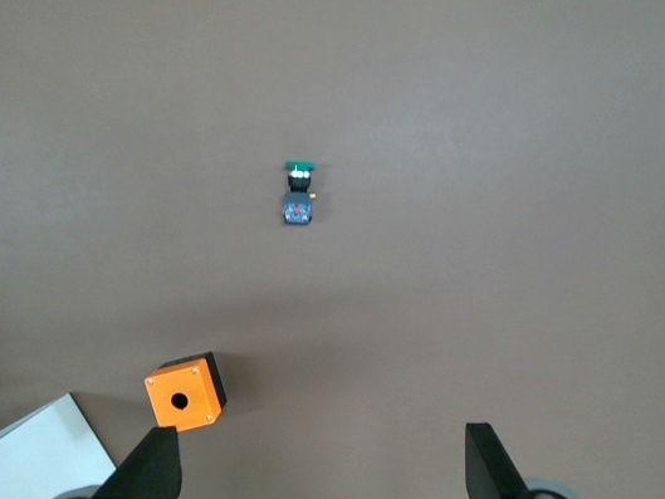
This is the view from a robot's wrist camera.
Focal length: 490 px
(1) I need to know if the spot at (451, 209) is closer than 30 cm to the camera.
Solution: No.
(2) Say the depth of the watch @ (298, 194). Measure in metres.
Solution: Around 0.625 m.
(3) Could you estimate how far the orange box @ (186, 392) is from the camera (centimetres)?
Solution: Around 61.7 cm.
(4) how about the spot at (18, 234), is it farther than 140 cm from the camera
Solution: No.
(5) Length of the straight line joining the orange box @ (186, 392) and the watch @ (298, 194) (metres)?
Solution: Around 0.288 m.
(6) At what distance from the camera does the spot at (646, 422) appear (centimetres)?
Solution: Around 65.4 cm.
